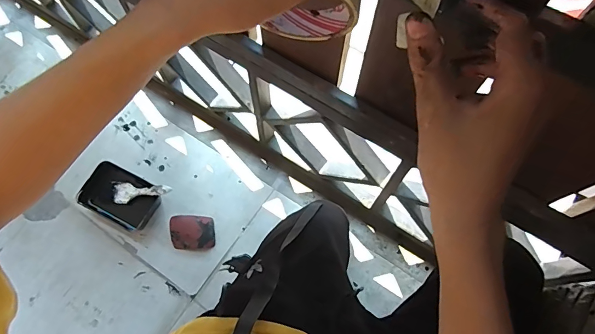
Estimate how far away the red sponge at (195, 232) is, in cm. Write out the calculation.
Endpoints: (169, 231), (215, 231)
Actual size ≈ 10.5 cm
Size in the image = 215 - 169 = 46 px
Focal length ≈ 390 px
Distance from the camera = focal length · actual size / size in the image = 390 · 10.5 / 46 = 89.0 cm
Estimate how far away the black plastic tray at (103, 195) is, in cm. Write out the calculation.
Endpoints: (87, 179), (153, 214)
Actual size ≈ 17.4 cm
Size in the image = √((153 - 87)² + (214 - 179)²) = 75 px
Distance from the camera = focal length · actual size / size in the image = 390 · 17.4 / 75 = 90.5 cm
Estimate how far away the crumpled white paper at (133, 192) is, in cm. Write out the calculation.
Endpoints: (113, 189), (171, 189)
Actual size ≈ 13.5 cm
Size in the image = 171 - 113 = 58 px
Distance from the camera = focal length · actual size / size in the image = 390 · 13.5 / 58 = 90.8 cm
